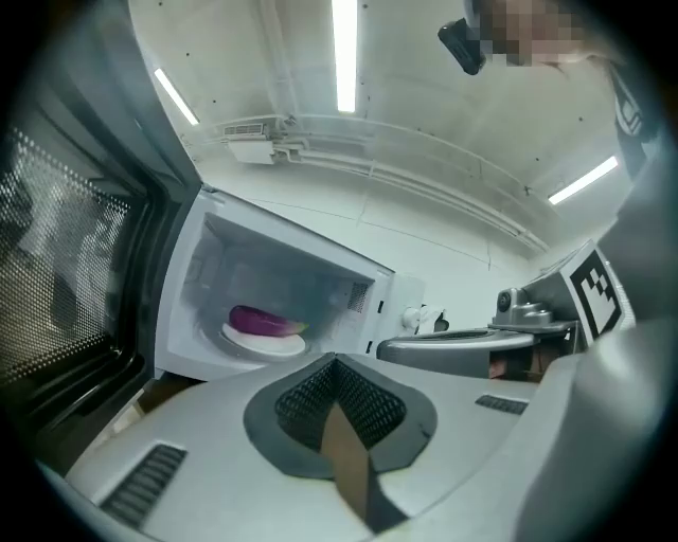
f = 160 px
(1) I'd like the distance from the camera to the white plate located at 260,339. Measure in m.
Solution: Around 0.244 meters
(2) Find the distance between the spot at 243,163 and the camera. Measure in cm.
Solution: Around 275.0 centimeters
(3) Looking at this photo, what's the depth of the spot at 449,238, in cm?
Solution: Around 228.7 centimeters
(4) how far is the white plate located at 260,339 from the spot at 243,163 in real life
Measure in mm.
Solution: Around 4000 millimeters
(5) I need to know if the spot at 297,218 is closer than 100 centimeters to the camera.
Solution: No
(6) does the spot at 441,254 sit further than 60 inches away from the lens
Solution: Yes
